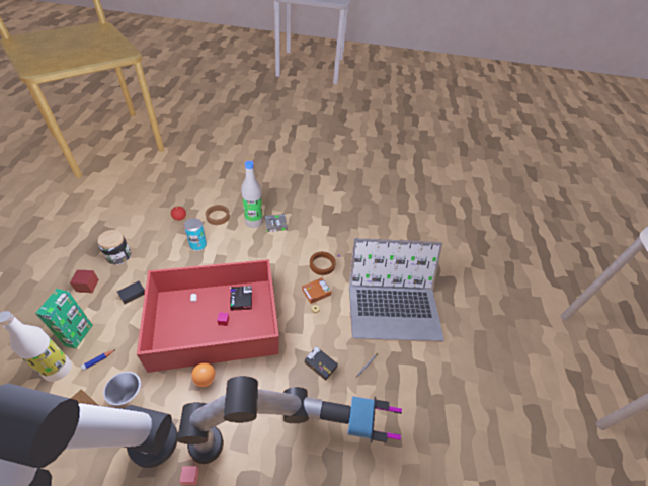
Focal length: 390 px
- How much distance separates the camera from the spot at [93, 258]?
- Close to 1.45 metres.
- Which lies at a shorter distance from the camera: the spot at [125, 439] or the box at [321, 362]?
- The spot at [125, 439] is the nearer one.
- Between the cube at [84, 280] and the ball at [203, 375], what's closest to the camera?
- The ball.
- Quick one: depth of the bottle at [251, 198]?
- About 1.49 metres.
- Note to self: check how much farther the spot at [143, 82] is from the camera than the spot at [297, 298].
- by 0.25 metres
